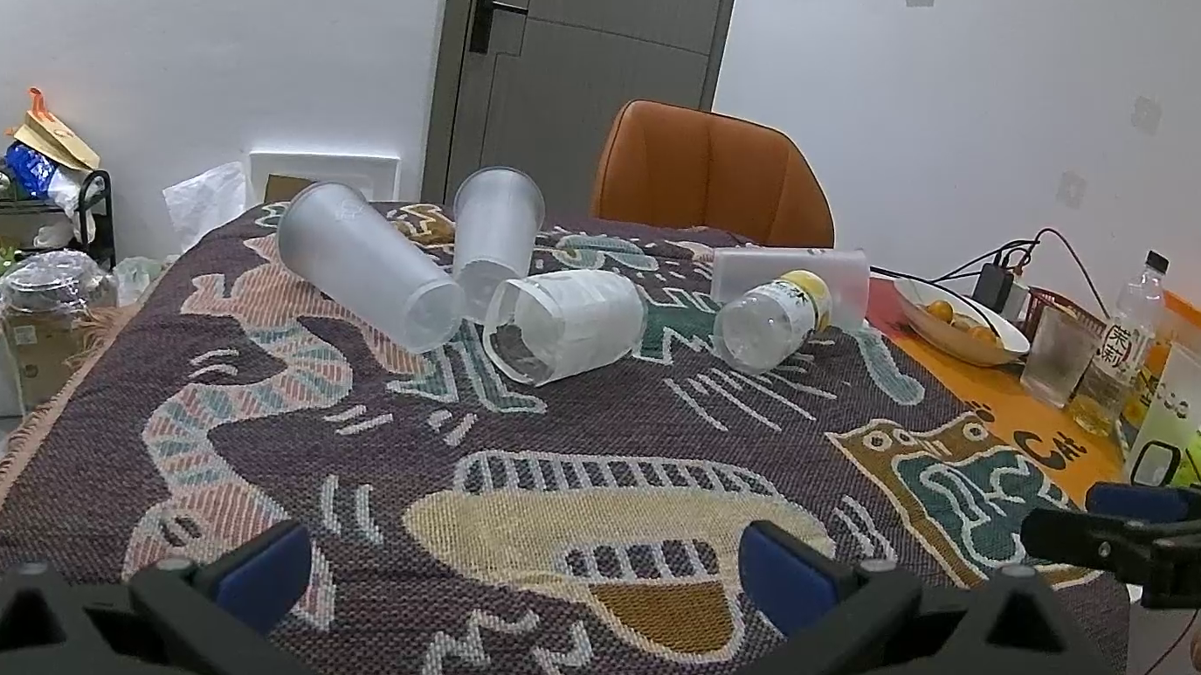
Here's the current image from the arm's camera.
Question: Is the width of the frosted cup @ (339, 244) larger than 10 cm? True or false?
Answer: False

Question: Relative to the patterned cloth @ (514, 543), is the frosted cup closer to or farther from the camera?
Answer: Farther

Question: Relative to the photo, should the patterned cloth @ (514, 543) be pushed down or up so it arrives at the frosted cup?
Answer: Up

